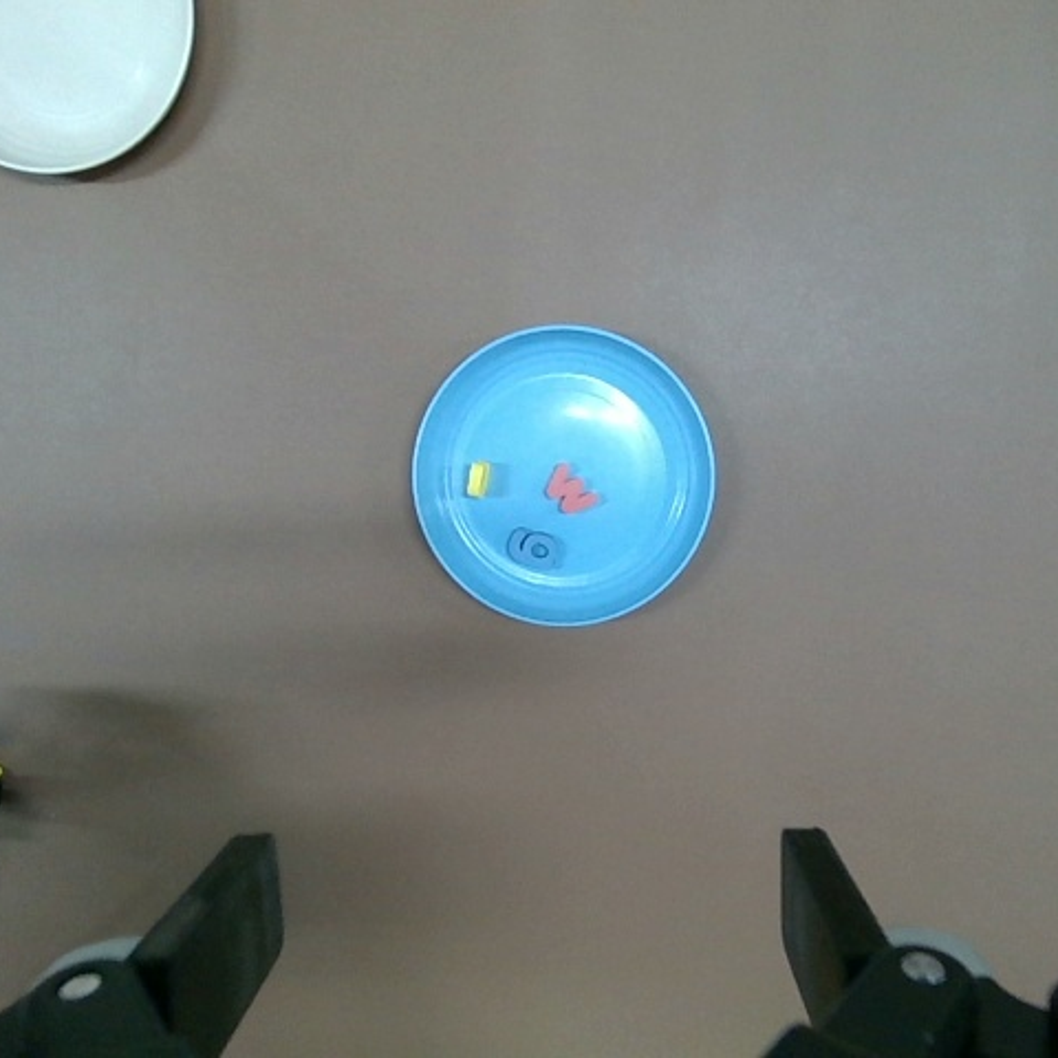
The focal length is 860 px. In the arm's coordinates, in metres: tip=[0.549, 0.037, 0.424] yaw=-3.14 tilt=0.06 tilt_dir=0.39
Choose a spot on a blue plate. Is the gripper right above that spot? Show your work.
Blue plate: pixel (640, 419)
Where the gripper would land: (598, 536)
Error right in the picture ≈ 0.028 m
Error up in the picture ≈ 0.077 m
Picture right, in the arm's axes = (cos(yaw), sin(yaw)) = (cos(-3.14), sin(-3.14)) = (-1.000, -0.002)
Picture up, in the arm's axes = (-sin(yaw), cos(yaw)) = (0.002, -1.000)
Move = error right · picture right + error up · picture up = 0.028 · (-1.000, -0.002) + 0.077 · (0.002, -1.000) = (-0.028, -0.077) m
Goal = tip + move = (0.549, 0.037) + (-0.028, -0.077) = (0.521, -0.040) m
Distance to move = √((-0.028)² + (-0.077)²) = 0.082 m
Lined up (within 0.02 m)? 0.082 ≥ 0.02, so no
